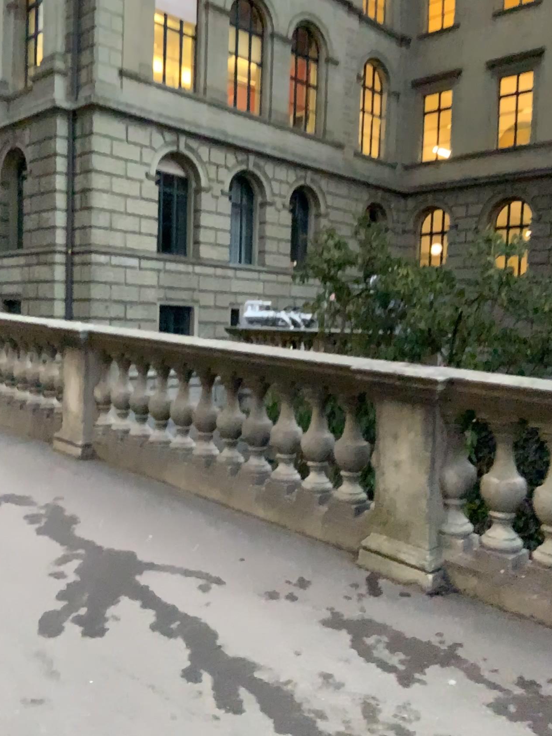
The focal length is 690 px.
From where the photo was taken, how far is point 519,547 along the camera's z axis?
3287 mm

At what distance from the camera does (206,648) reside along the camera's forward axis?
278 centimetres

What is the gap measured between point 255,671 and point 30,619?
3.29 ft

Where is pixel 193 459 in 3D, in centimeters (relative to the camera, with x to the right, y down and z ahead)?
(-57, 64, 483)

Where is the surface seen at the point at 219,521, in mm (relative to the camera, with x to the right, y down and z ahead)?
(-344, 937, 4253)

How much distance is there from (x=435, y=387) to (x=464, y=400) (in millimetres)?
149

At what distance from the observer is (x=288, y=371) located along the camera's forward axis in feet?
13.8

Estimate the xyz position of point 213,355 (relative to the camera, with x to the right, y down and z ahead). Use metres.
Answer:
(-0.42, -0.08, 4.62)

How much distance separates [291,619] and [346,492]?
1.08 m

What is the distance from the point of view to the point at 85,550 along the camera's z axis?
12.1 ft

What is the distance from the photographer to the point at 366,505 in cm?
394

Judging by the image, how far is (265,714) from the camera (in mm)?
2395

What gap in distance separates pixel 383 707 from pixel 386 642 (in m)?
0.44

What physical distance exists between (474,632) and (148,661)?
1369 mm

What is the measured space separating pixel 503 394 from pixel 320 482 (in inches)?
52.2

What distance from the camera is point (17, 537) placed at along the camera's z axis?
381 cm

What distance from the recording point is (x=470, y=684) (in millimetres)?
2604

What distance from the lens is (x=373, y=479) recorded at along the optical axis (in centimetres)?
389
